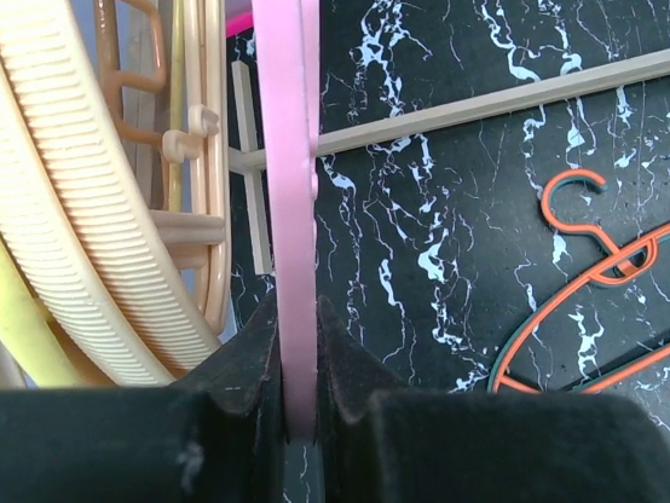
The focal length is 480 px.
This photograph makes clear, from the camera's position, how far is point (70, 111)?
9.3cm

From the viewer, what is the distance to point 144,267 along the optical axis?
0.112 m

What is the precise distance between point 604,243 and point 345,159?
0.280 m

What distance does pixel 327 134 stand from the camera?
1.711 ft

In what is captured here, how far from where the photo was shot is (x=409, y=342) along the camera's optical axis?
533 millimetres

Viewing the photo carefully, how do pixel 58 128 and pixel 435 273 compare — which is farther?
pixel 435 273

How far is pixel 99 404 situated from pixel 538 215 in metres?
0.510

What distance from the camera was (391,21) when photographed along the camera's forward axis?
1.777 feet

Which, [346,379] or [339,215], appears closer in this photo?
[346,379]

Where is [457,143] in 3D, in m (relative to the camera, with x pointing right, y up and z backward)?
(0.132, 0.117, -0.516)

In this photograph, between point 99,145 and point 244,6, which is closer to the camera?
point 99,145

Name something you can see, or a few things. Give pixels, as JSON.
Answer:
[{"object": "pink hanger", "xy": [284, 128]}]

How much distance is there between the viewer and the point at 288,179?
8.1cm

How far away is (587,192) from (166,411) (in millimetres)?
516

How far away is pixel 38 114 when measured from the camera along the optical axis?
92 millimetres

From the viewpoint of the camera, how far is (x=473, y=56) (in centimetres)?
51.1

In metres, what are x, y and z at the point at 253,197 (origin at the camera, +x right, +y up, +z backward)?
(-0.100, 0.066, -0.576)

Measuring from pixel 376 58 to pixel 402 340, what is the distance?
1.062 feet
